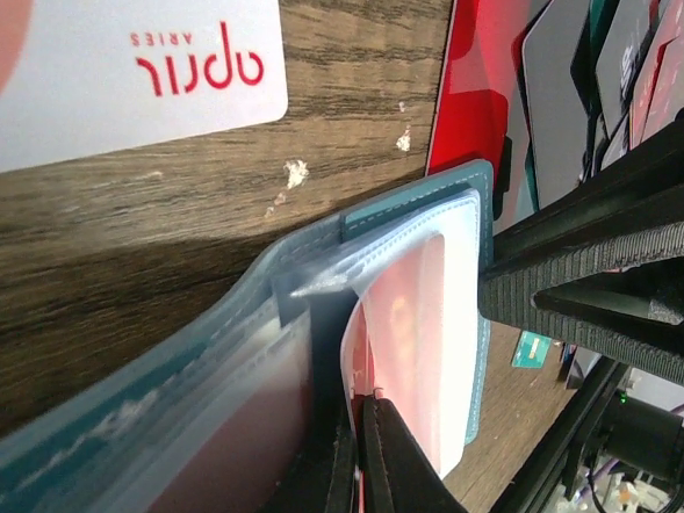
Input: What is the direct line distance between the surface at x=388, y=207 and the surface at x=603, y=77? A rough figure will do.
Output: 14 cm
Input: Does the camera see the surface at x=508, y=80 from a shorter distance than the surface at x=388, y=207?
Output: No
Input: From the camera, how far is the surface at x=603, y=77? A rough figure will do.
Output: 18 cm
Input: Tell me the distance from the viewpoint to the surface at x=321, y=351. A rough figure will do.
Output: 9 cm
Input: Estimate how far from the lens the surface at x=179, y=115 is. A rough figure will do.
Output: 6 cm
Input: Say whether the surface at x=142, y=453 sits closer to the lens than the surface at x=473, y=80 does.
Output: Yes
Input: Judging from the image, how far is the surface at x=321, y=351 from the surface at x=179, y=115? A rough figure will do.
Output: 5 cm
